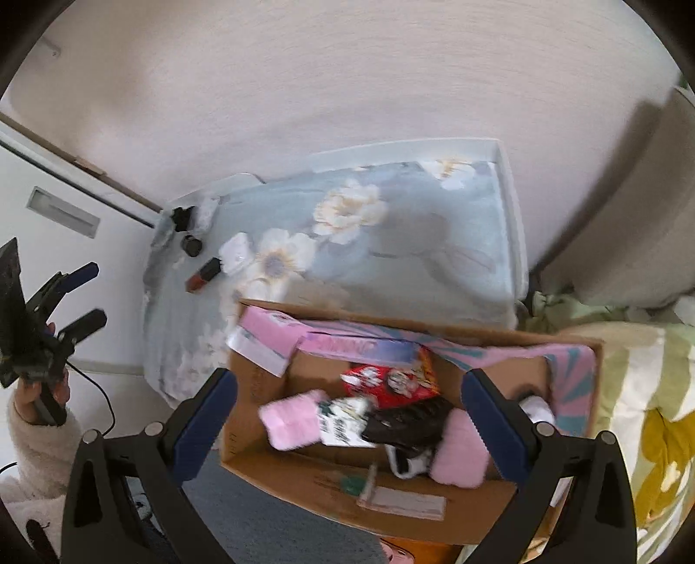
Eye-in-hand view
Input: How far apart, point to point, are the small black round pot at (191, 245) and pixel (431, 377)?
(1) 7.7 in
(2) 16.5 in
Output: (2)
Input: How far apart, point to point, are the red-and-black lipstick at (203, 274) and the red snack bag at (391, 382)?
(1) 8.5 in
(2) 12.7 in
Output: (2)
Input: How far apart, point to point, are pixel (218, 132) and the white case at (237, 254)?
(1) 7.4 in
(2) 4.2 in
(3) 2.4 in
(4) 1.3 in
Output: (1)
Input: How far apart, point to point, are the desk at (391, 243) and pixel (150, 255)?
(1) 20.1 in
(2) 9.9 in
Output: (1)
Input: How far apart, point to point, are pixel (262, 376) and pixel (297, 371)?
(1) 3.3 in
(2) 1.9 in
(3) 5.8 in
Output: (2)
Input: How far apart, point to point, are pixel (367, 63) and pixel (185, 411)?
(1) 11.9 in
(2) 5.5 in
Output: (1)
